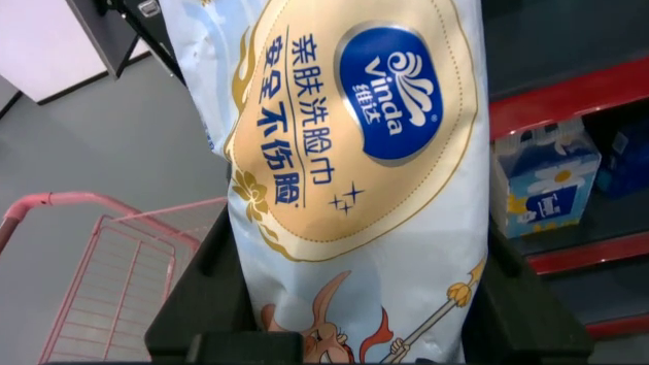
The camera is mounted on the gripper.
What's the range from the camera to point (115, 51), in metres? Looks like 0.815 m.
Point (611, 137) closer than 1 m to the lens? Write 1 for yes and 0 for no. 1
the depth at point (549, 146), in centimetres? Point (549, 146) sits about 53.3 cm away.
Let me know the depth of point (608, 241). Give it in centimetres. I'd estimate 61.3 cm.
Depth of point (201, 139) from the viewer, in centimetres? Roughly 211.8 cm.
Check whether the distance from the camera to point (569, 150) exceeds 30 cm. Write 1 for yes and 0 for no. 1
